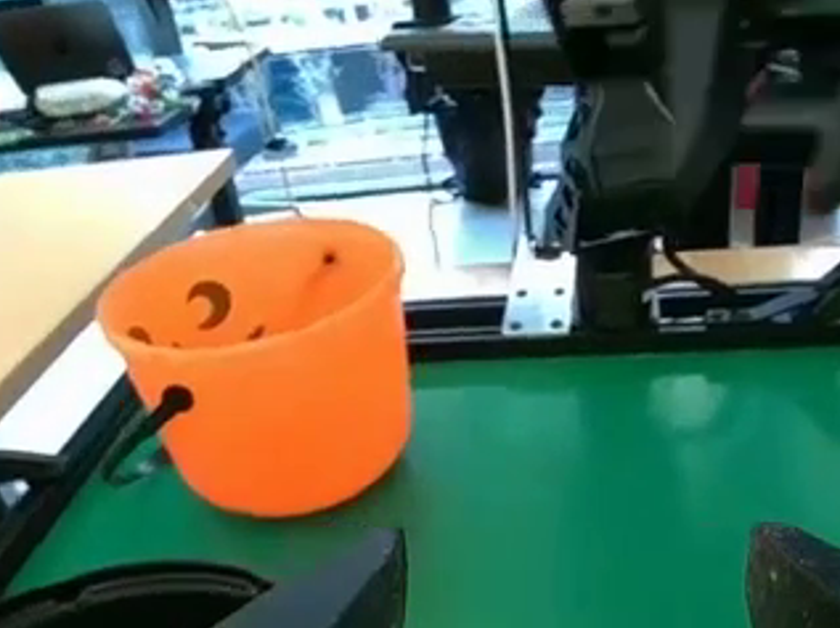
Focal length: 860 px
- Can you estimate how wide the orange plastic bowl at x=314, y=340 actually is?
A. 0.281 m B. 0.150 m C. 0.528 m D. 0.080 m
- B. 0.150 m
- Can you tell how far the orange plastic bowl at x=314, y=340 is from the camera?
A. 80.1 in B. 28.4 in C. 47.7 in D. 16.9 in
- D. 16.9 in
